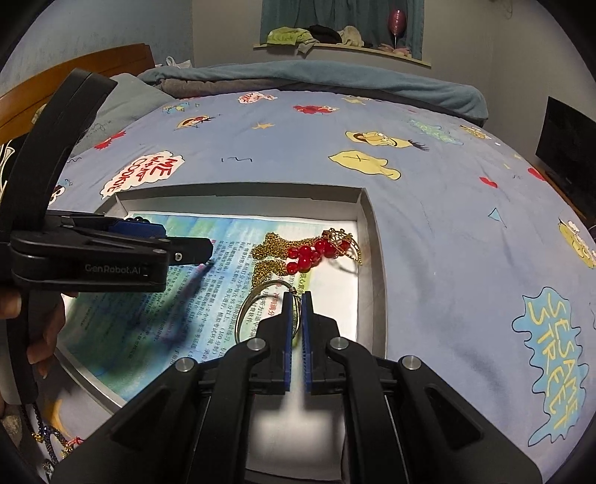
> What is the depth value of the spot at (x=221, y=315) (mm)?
That's 137 mm.
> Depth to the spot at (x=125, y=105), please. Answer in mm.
Close to 645 mm.
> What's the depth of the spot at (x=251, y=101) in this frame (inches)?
It's 26.2 in away.
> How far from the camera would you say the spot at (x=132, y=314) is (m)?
Close to 0.135 m.
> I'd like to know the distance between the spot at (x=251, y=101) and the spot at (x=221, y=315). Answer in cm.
75.9 cm
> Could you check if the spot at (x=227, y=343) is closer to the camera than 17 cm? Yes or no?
yes
